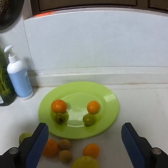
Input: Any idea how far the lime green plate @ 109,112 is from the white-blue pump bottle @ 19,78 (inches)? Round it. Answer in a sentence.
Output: The Euclidean distance from the lime green plate @ 109,112 to the white-blue pump bottle @ 19,78 measures 11 in.
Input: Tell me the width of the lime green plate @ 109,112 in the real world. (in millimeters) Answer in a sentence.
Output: To fit around the lime green plate @ 109,112, the fingers should spread 219 mm.
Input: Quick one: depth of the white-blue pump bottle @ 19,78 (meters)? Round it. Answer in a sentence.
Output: The camera sees the white-blue pump bottle @ 19,78 at a depth of 0.37 m.
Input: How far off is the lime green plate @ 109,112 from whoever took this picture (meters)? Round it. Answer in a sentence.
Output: The distance from the camera to the lime green plate @ 109,112 is 0.33 m.
